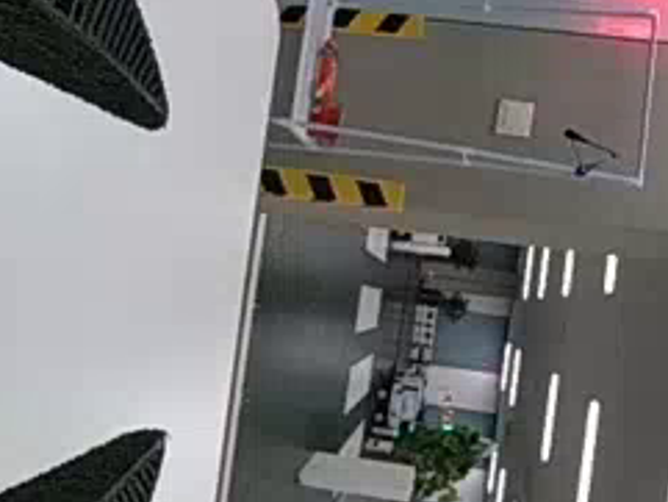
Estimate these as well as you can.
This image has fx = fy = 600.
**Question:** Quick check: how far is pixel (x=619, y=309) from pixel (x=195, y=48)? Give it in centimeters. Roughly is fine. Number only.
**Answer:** 595

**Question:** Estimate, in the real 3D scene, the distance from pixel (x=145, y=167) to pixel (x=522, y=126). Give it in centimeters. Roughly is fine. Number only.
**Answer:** 187

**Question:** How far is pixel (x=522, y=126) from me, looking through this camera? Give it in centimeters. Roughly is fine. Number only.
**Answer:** 208

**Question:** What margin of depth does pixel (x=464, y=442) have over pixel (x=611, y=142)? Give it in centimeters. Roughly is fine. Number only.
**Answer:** 675

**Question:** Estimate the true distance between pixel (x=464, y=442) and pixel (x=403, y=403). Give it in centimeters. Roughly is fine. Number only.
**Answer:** 112

